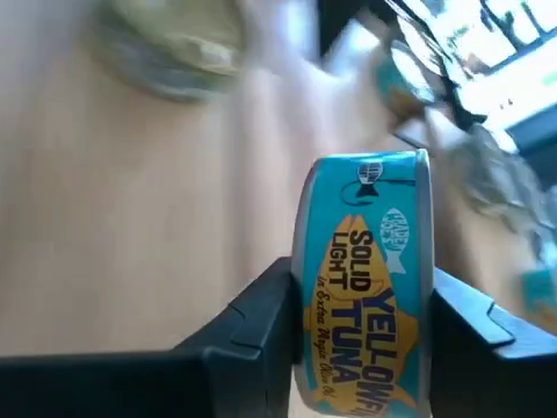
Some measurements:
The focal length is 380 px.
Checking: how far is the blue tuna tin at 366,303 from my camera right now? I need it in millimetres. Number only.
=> 78
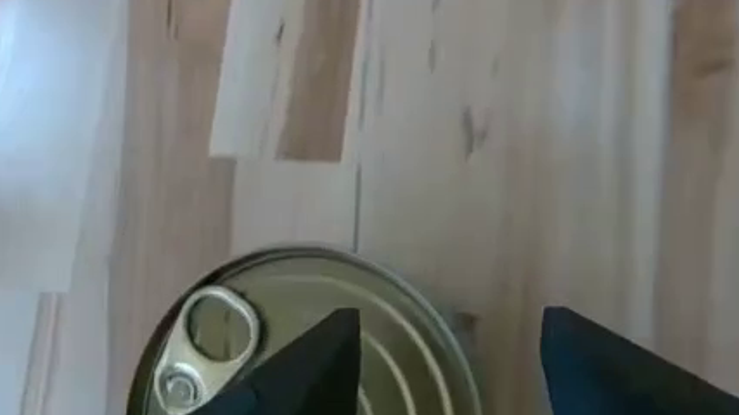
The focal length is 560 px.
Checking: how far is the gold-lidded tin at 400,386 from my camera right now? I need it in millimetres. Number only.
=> 128
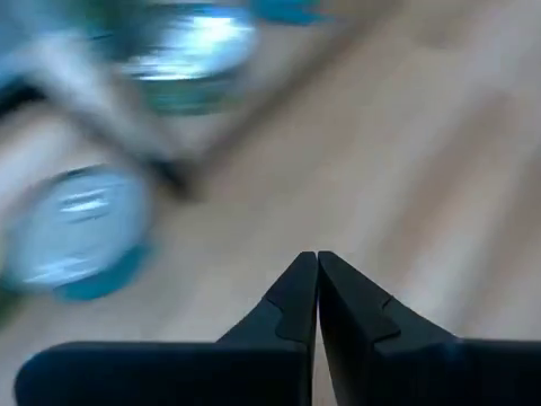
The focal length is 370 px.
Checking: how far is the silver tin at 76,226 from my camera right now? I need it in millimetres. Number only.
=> 236
